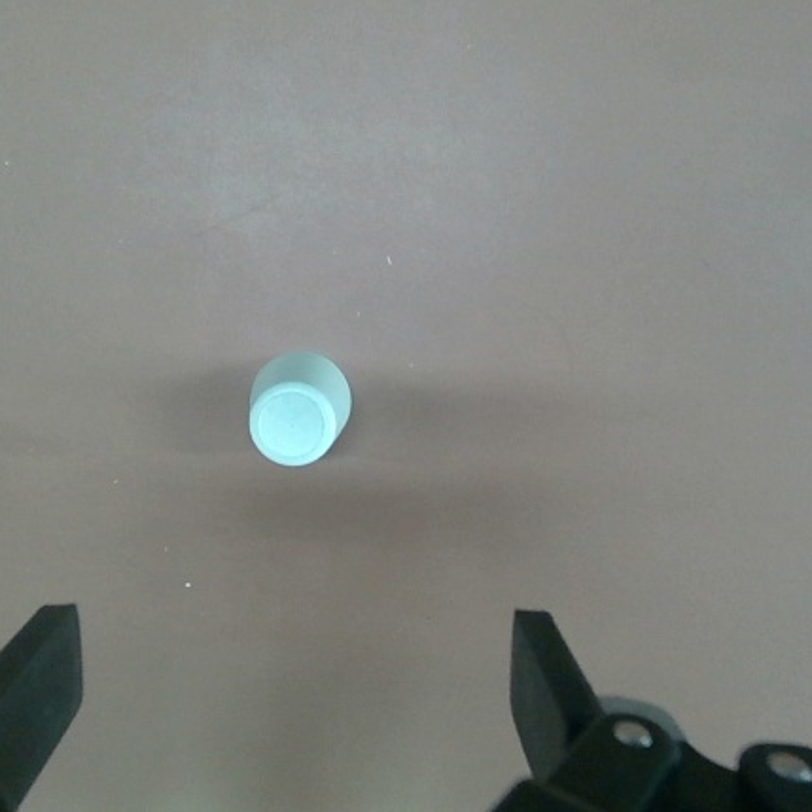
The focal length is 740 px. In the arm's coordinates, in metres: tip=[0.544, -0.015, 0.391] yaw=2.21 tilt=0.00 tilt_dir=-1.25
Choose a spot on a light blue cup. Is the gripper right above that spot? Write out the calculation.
Light blue cup: pixel (300, 390)
Spot straight below the gripper: (334, 393)
Gap right in the image ≈ -0.022 m
Gap up in the image ≈ 0.005 m
Image right, in the arm's axes = (cos(yaw), sin(yaw)) = (cos(2.21), sin(2.21)) = (-0.597, 0.803)
Image up, in the arm's axes = (-sin(yaw), cos(yaw)) = (-0.803, -0.597)
Move = gap right × image right + gap up × image up = -0.022 × (-0.597, 0.803) + 0.005 × (-0.803, -0.597) = (0.009, -0.021) m
New position = tip + move = (0.544, -0.015) + (0.009, -0.021) = (0.553, -0.036) m
Distance to move = √(0.009² + (-0.021)²) = 0.023 m
Lined up (within 0.02 m)? 0.023 ≥ 0.02, so no
